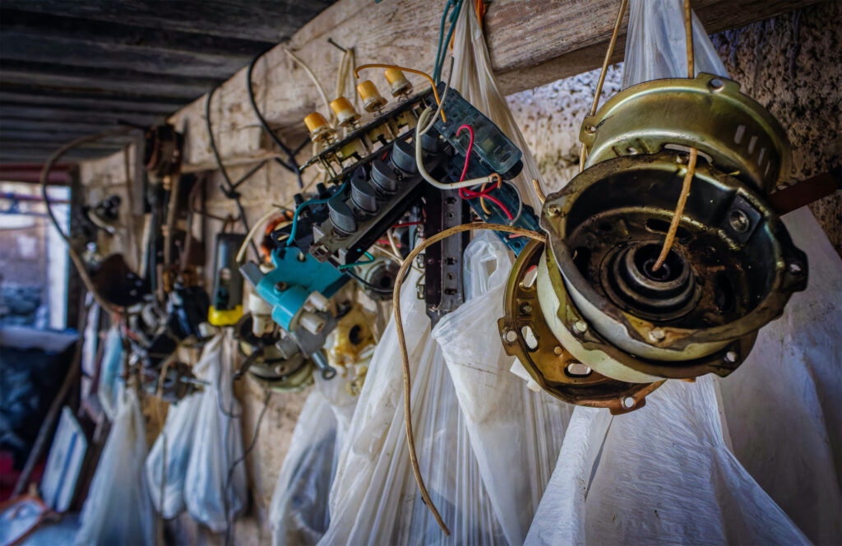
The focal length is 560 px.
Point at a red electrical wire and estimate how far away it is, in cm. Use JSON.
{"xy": [464, 171], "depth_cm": 38.7}
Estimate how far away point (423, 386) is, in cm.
44.0
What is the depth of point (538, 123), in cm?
58.8
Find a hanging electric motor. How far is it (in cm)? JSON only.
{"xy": [623, 246], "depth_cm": 31.1}
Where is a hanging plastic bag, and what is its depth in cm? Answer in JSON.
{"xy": [216, 444], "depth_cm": 103.5}
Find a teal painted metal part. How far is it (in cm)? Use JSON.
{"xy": [296, 283], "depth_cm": 50.3}
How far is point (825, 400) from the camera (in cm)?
35.3
